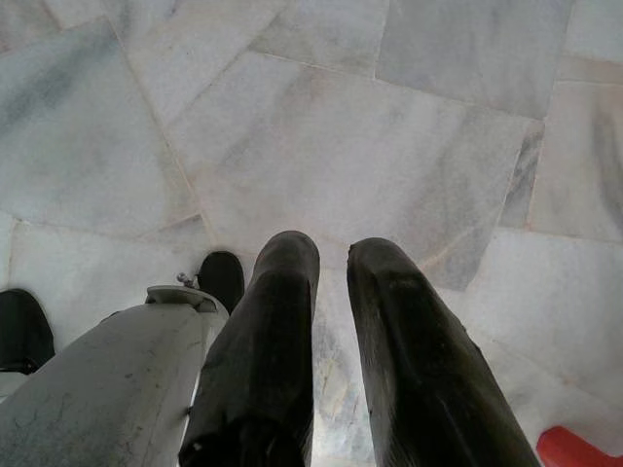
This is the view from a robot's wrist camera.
Depth to the point at (524, 354), please.
A. 0.398 meters
B. 0.731 meters
B

The point at (358, 153) is how far from the camera?
A. 2.202 meters
B. 1.220 meters
C. 0.676 meters
D. 0.375 meters
C

What's the distance from my viewpoint to the point at (599, 114)?
A. 0.334 meters
B. 0.718 meters
B

The point at (50, 186) is how far from the camera?
A. 1.259 meters
B. 0.624 meters
B

The point at (537, 223): less than 0.36 meters from camera?
A. No
B. Yes
A

What's the depth to the point at (183, 130)?
A. 0.642 meters
B. 1.280 meters
A

What's the depth of the point at (494, 53) in this frame?
A. 1.511 meters
B. 0.692 meters
C. 0.317 meters
B

Distance from the point at (494, 53) to the point at (537, 223)?
A. 0.314 meters
B. 0.127 meters
C. 0.496 meters
D. 0.199 meters
A

